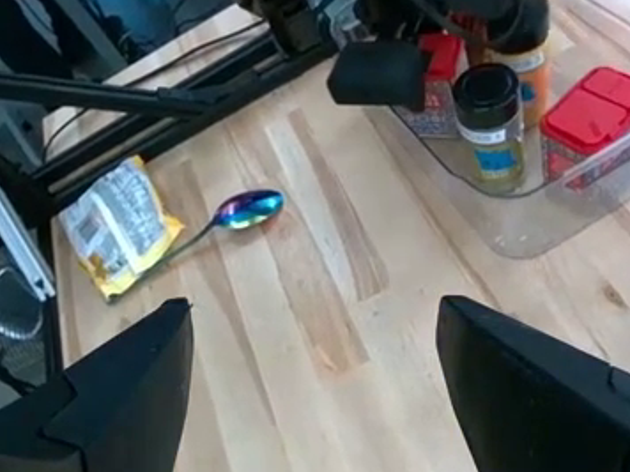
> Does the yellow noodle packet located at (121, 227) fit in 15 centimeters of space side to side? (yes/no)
Yes
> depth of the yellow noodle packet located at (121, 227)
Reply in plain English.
57.2 centimeters from the camera.
